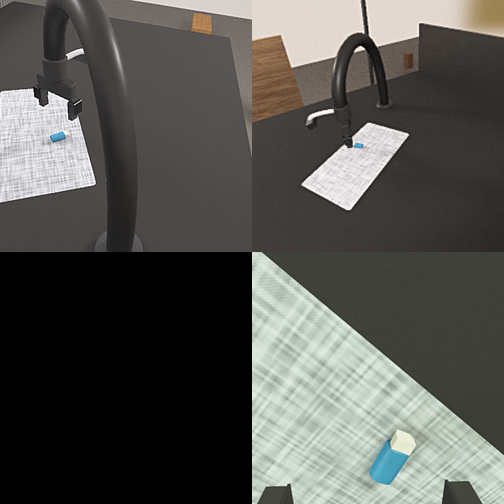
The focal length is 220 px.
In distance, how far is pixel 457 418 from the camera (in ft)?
0.640

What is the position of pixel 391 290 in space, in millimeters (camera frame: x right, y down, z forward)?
(9, -60, 152)

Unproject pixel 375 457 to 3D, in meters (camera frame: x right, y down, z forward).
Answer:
(-0.002, 0.073, 0.203)

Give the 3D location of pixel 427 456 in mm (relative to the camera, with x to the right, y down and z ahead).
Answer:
(45, 73, 208)

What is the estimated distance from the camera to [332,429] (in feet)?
0.617

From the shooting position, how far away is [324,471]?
205 millimetres

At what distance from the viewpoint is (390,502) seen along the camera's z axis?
226mm

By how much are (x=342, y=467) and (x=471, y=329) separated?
160mm

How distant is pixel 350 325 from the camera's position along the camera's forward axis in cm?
15.8

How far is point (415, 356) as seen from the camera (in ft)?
0.561

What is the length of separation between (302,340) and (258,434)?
0.301 ft

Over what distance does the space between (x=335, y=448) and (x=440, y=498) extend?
12.2 centimetres

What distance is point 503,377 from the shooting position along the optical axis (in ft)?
0.604

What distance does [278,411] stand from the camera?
0.178 metres

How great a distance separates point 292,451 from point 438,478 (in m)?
0.140

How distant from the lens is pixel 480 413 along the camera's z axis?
19.5cm
